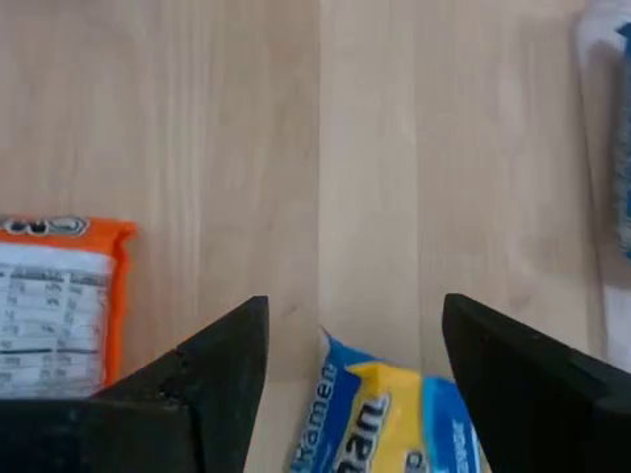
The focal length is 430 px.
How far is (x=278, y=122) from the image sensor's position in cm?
17.5

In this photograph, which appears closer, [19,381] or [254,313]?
[254,313]

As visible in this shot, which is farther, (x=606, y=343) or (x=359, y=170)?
(x=606, y=343)

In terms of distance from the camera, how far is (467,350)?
91mm

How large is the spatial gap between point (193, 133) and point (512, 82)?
15.8cm

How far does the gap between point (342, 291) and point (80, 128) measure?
11.6 cm

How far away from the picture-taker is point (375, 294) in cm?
17.7

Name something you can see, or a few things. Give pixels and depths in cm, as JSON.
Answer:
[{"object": "blue-and-yellow packet", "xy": [384, 419], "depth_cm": 14.0}, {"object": "orange packet", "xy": [4, 305], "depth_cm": 11.8}]

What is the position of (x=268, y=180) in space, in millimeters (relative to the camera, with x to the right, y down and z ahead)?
(-19, -22, 171)

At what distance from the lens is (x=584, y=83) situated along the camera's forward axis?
22.6cm

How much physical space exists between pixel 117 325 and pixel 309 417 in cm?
7.4

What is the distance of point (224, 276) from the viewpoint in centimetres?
16.1

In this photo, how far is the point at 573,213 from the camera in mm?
213

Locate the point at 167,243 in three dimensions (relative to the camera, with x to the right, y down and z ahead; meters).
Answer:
(-0.055, 0.003, 0.157)

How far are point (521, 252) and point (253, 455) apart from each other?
0.486 feet

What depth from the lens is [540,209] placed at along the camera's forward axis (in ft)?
0.682

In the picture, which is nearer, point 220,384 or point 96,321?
point 220,384

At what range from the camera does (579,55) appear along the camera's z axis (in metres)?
0.228
